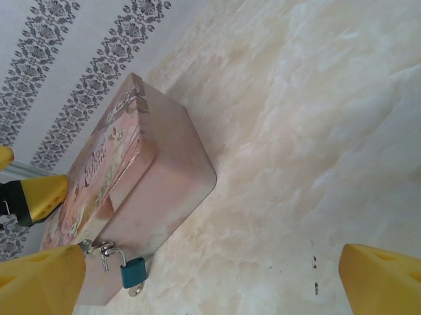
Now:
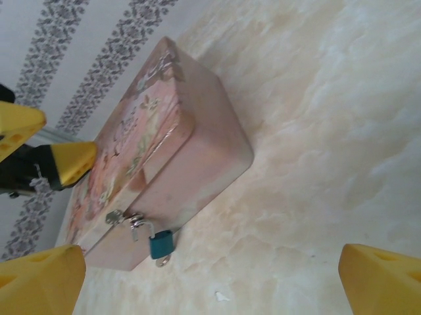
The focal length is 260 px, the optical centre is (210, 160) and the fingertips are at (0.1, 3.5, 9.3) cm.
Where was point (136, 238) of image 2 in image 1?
[106, 268]
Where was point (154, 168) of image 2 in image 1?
[120, 195]
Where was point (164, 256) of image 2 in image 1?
[136, 285]
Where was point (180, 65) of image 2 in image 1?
[145, 98]
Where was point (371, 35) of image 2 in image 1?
[307, 65]
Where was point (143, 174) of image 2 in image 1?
[110, 202]
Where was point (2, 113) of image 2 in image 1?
out of view
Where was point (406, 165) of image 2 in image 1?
[339, 176]
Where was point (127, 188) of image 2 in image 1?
[95, 217]
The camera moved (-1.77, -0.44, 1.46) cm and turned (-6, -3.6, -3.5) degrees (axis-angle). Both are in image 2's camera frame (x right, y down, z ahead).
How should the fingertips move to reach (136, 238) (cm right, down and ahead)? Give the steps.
Match in image 1: (106, 268)
Lens distortion: small
Corrected for the turn = (106, 268) rotated by (6, 3.6, 3.5) degrees = (123, 230)
Disparity in x = 123 − 136 = -13 px
Pixels from centre = 123 − 210 = -87 px
Depth = (focal length × move right − pixels from centre × move ahead) / disparity = (260 × (-1.77) − (-87) × 1.46) / (-13) = (-460.2 − (-127.02)) / (-13) = -333.18 / (-13) = 25.6 cm
Right of the camera ≈ -7.4 cm
Down from the camera ≈ 7.8 cm
Offset = (right, down, depth) − fingertips = (-7.4, 7.8, 25.6) − (0.1, 3.5, 9.3) = (-7.5, 4.3, 16.3) cm
Between the fingers? no
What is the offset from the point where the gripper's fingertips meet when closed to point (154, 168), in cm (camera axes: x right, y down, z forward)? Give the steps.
Match in image 1: (120, 195)
Lens distortion: small
Corrected for the turn = (120, 195) rotated by (6, 3.6, 3.5) degrees = (137, 162)
Disparity in x = 137 − 154 = -17 px
Pixels from centre = 137 − 210 = -73 px
Depth = (focal length × move right − pixels from centre × move ahead) / disparity = (260 × (-1.77) − (-73) × 1.46) / (-17) = (-460.2 − (-106.58)) / (-17) = -353.62 / (-17) = 20.8 cm
Right of the camera = (x − centre x) × depth / focal length = (154 − 210) × 20.8 / 260 = -4.5 cm
Down from the camera = (y − centre y) × depth / focal length = (168 − 160) × 20.8 / 260 = 0.6 cm
Offset = (right, down, depth) − fingertips = (-4.5, 0.6, 20.8) − (0.1, 3.5, 9.3) = (-4.6, -2.9, 11.5) cm
Between the fingers? no
